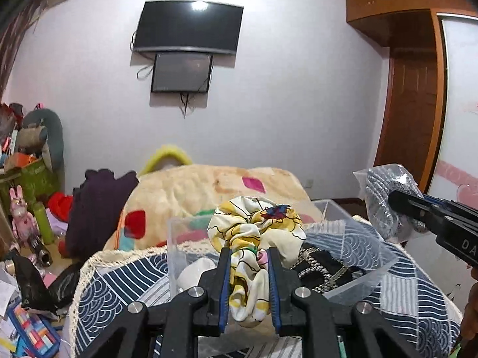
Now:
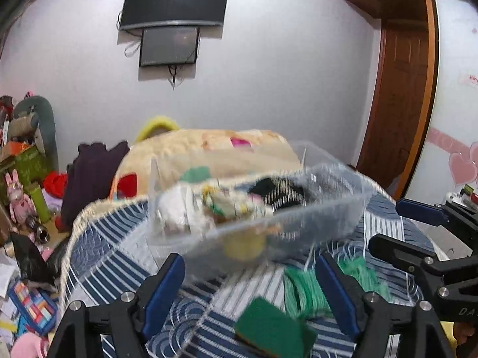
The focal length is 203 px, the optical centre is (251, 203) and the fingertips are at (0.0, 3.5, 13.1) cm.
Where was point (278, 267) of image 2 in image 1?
[298, 340]
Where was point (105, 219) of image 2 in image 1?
[115, 272]
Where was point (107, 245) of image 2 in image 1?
[118, 303]
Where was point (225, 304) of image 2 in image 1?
out of view
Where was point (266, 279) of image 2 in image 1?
[287, 351]
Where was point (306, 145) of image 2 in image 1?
[327, 202]
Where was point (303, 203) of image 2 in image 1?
[327, 277]
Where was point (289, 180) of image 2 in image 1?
[312, 246]
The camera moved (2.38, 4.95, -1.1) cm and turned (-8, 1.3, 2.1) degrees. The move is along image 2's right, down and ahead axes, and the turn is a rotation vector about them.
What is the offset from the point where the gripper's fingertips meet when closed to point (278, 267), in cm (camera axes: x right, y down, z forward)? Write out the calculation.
Match in image 1: (298, 340)
Lens distortion: too large to triangulate
Depth ≈ 21.3 cm
Right of the camera ≈ 3.0 cm
Down from the camera ≈ 7.0 cm
From the fingertips = (right, down, depth) - fingertips = (3.0, 7.0, 21.3) - (0.0, 3.5, 13.1) = (3.0, 3.5, 8.2) cm
Between the fingers? no
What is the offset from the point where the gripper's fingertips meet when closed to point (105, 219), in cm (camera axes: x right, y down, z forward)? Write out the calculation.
Match in image 1: (115, 272)
Lens distortion: too large to triangulate
Depth ≈ 24.7 cm
Right of the camera ≈ -21.9 cm
Down from the camera ≈ 2.4 cm
From the fingertips = (right, down, depth) - fingertips = (-21.9, 2.4, 24.7) - (0.0, 3.5, 13.1) = (-21.9, -1.1, 11.6) cm
Between the fingers? no
